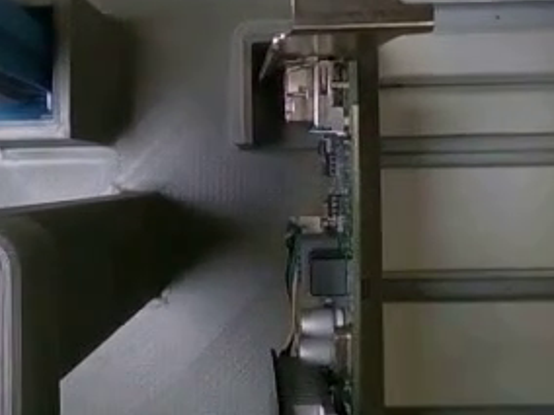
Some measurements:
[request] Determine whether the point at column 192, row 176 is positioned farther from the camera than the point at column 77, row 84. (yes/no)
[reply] yes
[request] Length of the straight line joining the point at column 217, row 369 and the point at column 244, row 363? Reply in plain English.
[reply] 0.008 metres
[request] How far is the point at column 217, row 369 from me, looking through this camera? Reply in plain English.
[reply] It's 0.225 metres away.
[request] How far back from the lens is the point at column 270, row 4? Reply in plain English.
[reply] About 0.222 metres.
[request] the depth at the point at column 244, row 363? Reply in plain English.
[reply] The depth is 0.225 metres.
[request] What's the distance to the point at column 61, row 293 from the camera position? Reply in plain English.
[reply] Around 0.101 metres.
